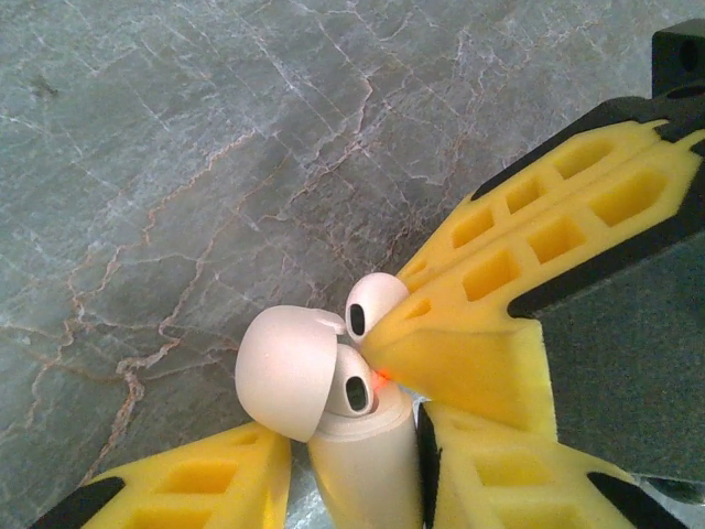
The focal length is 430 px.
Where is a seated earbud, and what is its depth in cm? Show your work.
Location: (353, 393)
Opposite edges: (347, 416), (359, 354)
Size in the image = √((359 − 347)² + (416 − 354)²) = 63 px
Actual size ≈ 1.1 cm
Depth = focal length × actual size ÷ size in the image = 430 × 1.1 ÷ 63 = 7.5 cm
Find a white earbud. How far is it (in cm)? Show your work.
Location: (377, 303)
Opposite edges: (346, 325), (394, 277)
Size in the image = √((394 − 346)² + (325 − 277)²) = 68 px
Actual size ≈ 1.4 cm
Depth = focal length × actual size ÷ size in the image = 430 × 1.4 ÷ 68 = 8.9 cm
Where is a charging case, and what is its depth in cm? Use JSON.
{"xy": [364, 468], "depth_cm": 7.6}
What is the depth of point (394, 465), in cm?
7.7
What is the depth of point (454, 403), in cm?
8.2
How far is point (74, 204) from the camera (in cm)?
9.8
